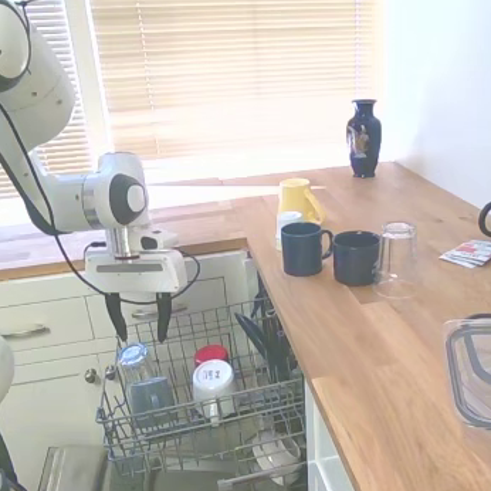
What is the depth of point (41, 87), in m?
0.691
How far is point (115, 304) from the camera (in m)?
1.063
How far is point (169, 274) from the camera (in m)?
1.005
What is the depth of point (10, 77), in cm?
56.3
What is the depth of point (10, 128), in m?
0.732
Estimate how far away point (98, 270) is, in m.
1.056
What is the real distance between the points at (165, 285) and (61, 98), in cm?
39.5
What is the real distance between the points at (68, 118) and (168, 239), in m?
0.309
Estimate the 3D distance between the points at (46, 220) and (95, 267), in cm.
16.6
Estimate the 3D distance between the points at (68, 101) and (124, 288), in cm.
40.4
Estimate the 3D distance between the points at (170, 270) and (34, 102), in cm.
38.9
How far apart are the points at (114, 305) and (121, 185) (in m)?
0.269
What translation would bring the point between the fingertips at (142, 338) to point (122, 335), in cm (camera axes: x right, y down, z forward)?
-4.0, -0.4, 0.7
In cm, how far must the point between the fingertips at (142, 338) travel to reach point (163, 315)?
7.2
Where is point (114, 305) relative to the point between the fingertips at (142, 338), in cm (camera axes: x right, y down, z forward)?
-5.3, -6.3, -0.6
